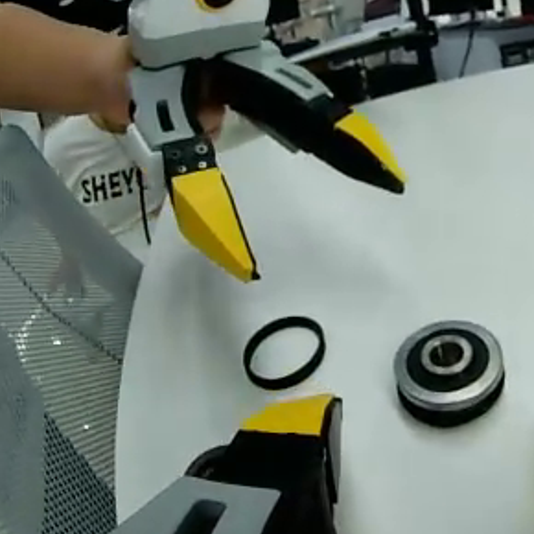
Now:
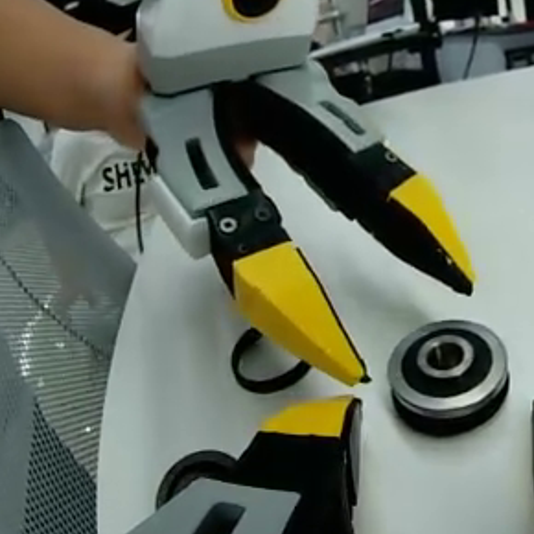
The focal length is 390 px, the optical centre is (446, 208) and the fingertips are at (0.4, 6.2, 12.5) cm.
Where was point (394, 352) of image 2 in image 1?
[399, 350]
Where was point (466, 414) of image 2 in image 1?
[465, 408]
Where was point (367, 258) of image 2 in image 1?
[368, 258]
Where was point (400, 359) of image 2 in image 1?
[405, 357]
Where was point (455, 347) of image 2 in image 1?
[455, 345]
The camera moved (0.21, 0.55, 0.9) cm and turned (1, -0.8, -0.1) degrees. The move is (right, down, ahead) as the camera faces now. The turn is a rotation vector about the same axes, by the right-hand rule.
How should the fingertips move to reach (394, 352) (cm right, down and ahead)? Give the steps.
Match in image 1: (399, 350)
Lens distortion: too large to triangulate
Depth by eye ≈ 13.4 cm
Right of the camera ≈ -1.9 cm
Down from the camera ≈ 5.2 cm
From the fingertips = (right, down, depth) - fingertips = (-1.9, 5.2, 13.4) - (0.4, 6.2, 12.5) = (-2.3, -1.0, 0.9) cm
Is that point where the fingertips would close? maybe
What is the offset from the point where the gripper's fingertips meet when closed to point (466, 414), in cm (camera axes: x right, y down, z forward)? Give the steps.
Match in image 1: (465, 408)
Lens distortion: too large to triangulate
Depth by eye ≈ 11.3 cm
Right of the camera ≈ 0.7 cm
Down from the camera ≈ 6.7 cm
From the fingertips = (right, down, depth) - fingertips = (0.7, 6.7, 11.3) - (0.4, 6.2, 12.5) = (0.3, 0.5, -1.2) cm
Is that point where the fingertips would close? yes
